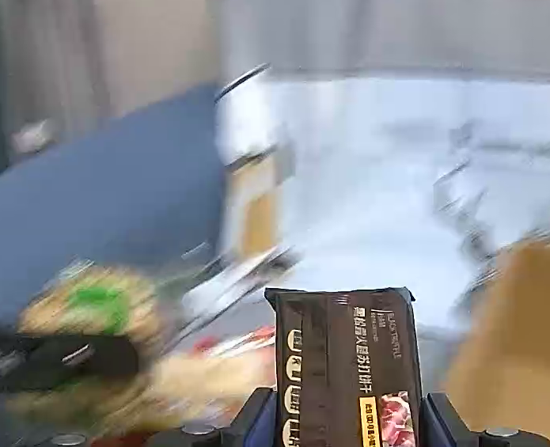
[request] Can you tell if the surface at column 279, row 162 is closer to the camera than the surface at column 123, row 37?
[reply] yes
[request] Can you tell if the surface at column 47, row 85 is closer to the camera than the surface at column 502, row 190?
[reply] no
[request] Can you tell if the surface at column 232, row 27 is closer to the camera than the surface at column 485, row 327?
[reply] no
